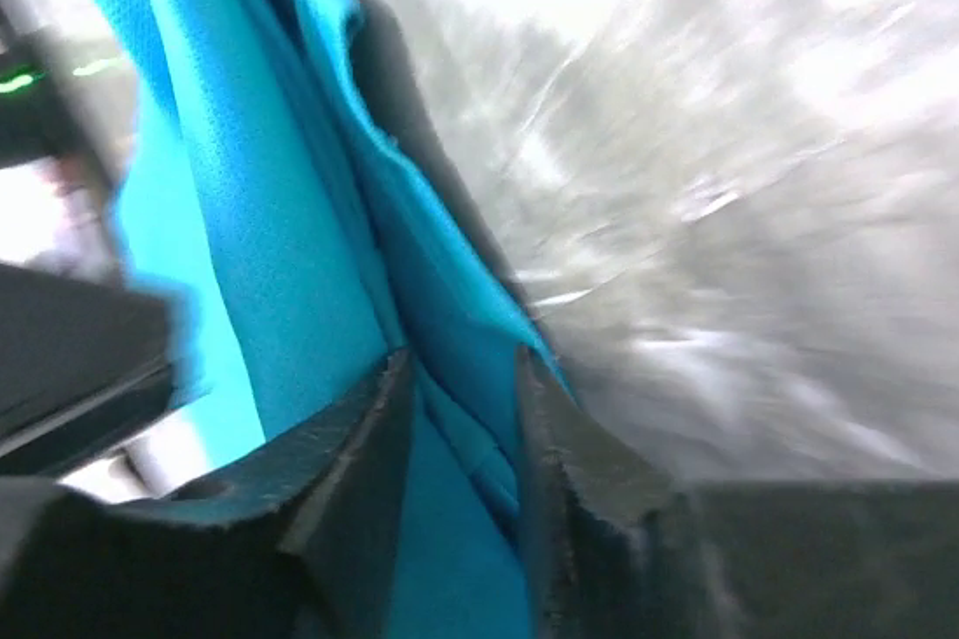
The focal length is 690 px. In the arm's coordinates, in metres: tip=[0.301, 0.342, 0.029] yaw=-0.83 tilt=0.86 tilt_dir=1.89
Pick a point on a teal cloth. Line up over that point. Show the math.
Teal cloth: pixel (306, 243)
Spot straight below the gripper: (465, 361)
Error right in the image ≈ -0.020 m
Error up in the image ≈ 0.030 m
Image right, in the arm's axes = (cos(yaw), sin(yaw)) = (cos(-0.83), sin(-0.83)) = (0.675, -0.738)
Image up, in the arm's axes = (-sin(yaw), cos(yaw)) = (0.738, 0.675)
Move = error right × image right + error up × image up = -0.020 × (0.675, -0.738) + 0.030 × (0.738, 0.675) = (0.009, 0.035) m
Target = tip + move = (0.301, 0.342) + (0.009, 0.035) = (0.310, 0.377) m
Distance to move = √(0.009² + 0.035²) = 0.036 m
Lined up before moving (within 0.02 m)? 0.036 ≥ 0.02, so no
